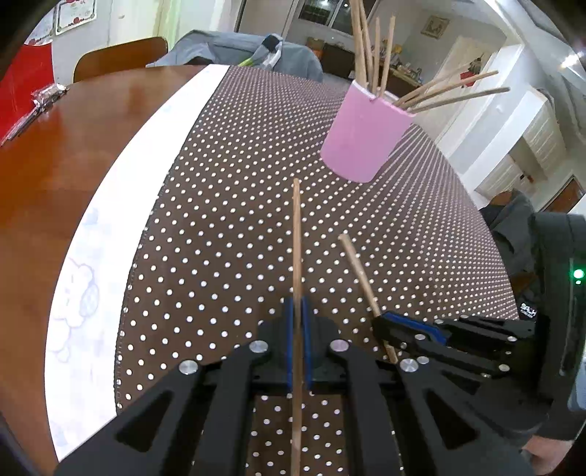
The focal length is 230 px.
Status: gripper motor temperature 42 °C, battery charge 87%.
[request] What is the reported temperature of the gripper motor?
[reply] The gripper motor temperature is reported as 42 °C.
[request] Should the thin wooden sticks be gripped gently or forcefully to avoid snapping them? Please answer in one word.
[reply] Gently
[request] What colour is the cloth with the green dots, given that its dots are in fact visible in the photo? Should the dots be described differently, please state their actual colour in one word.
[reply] White
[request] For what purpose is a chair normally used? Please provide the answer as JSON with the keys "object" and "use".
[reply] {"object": "chair", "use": "sitting"}
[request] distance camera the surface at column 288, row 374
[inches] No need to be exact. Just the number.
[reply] 3
